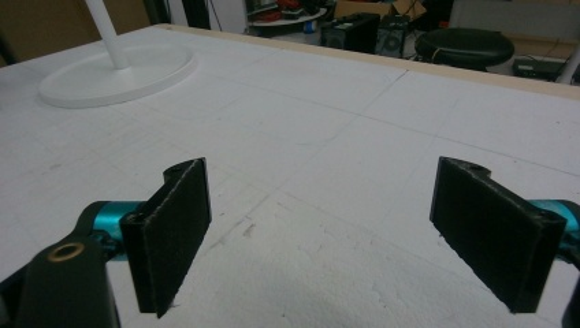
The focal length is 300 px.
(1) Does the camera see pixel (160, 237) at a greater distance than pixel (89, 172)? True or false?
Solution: False
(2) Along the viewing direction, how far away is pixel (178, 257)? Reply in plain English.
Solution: The depth is 3.0 inches.
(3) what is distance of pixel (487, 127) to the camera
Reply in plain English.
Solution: I'd estimate 10.2 inches.
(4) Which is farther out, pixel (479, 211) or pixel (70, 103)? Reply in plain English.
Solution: Probably pixel (70, 103).
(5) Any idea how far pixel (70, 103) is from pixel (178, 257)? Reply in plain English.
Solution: Close to 14.5 inches.
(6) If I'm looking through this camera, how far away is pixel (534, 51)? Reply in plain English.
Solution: Maybe 72.0 inches.
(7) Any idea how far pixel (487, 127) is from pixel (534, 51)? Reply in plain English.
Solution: My estimate is 85.6 inches.
